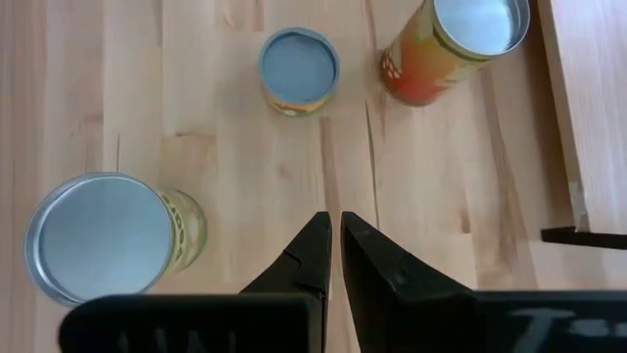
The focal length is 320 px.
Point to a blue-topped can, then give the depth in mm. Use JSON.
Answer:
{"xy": [298, 68], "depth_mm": 258}

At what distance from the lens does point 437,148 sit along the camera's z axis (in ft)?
0.960

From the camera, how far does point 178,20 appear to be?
0.279 m

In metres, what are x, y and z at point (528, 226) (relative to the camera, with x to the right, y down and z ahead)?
(0.202, 0.047, 0.294)

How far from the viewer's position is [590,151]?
261 mm

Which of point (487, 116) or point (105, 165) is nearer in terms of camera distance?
point (105, 165)

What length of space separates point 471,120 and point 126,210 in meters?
0.291

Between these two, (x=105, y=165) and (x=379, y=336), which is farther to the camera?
(x=105, y=165)

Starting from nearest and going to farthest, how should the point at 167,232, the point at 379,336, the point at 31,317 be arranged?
the point at 379,336 < the point at 167,232 < the point at 31,317

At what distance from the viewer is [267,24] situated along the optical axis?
0.289 m

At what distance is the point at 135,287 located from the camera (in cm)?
16.1

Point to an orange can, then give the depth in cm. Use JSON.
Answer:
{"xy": [456, 39], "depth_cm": 19.9}

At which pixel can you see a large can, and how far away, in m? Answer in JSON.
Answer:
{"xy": [108, 235], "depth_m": 0.161}

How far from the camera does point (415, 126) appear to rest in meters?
0.293

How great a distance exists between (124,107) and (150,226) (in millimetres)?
148

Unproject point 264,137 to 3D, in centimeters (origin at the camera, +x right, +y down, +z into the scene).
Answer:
(-4.0, -3.3, 27.4)

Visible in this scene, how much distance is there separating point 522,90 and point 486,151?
7.6 cm

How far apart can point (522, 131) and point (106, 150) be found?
374mm

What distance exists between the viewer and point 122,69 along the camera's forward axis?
0.267 m

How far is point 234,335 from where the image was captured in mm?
35
